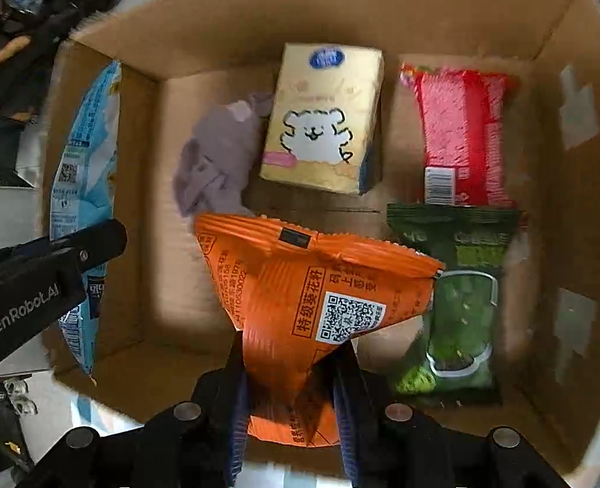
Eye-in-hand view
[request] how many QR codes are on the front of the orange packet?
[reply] There is one QR code on it.
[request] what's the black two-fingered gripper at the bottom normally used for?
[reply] gripping and picking up objects
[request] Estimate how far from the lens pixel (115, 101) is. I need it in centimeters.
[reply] Pixel (115, 101) lies at roughly 18.5 cm from the camera.
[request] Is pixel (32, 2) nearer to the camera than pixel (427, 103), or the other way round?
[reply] Depth-wise, of pixel (427, 103) and pixel (32, 2), the nearer is pixel (427, 103).
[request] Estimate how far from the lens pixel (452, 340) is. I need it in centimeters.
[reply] Pixel (452, 340) lies at roughly 22.7 cm from the camera.
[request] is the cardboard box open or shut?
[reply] open at the top
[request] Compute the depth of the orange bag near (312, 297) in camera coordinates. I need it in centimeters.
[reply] The camera depth at the orange bag near (312, 297) is 10.0 cm.
